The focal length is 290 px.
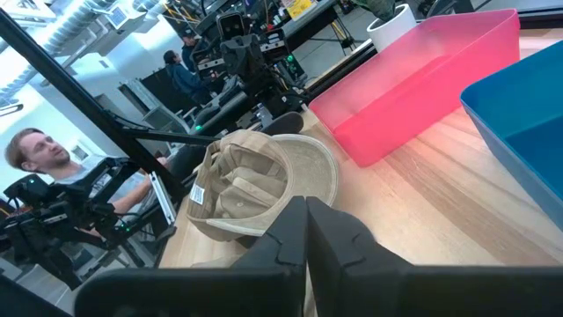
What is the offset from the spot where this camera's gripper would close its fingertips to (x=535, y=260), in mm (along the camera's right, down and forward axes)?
(166, 50, 85)

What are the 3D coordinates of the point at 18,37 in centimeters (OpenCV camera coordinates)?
(-55.4, -26.2, 60.1)

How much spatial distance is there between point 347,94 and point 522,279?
1.673ft

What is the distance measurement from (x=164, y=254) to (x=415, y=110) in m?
0.534

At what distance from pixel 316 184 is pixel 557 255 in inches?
8.54

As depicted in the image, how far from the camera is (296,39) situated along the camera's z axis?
0.998 metres

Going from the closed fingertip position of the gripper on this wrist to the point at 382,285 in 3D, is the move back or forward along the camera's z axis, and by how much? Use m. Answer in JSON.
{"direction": "back", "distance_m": 0.065}

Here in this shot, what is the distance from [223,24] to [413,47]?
35.1 centimetres

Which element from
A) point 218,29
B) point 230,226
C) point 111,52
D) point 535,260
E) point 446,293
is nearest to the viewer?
point 446,293

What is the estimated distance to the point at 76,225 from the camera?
759 millimetres

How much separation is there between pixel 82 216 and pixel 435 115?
858mm

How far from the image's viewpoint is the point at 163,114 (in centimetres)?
398.7

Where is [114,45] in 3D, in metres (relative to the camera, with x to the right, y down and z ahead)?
(-2.635, -1.854, 4.542)

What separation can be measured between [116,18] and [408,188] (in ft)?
17.633

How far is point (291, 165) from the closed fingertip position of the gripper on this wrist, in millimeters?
286

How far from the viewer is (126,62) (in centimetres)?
461.7

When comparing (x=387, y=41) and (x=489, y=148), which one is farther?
(x=387, y=41)

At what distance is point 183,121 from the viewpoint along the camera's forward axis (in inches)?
157.97

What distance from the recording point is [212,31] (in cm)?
59.0

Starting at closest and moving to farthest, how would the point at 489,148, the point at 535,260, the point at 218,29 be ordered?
1. the point at 535,260
2. the point at 489,148
3. the point at 218,29

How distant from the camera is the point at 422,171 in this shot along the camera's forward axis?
1.047 ft

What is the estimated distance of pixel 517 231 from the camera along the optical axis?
0.214 meters

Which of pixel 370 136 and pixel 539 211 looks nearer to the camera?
pixel 539 211

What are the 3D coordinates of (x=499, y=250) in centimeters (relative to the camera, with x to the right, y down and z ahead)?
(16.6, 6.7, 21.2)

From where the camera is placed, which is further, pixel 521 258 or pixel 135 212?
pixel 135 212

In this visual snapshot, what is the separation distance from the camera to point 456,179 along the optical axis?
28.3 centimetres

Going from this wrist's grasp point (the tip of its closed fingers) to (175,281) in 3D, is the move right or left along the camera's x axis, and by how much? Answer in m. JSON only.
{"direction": "left", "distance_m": 0.023}
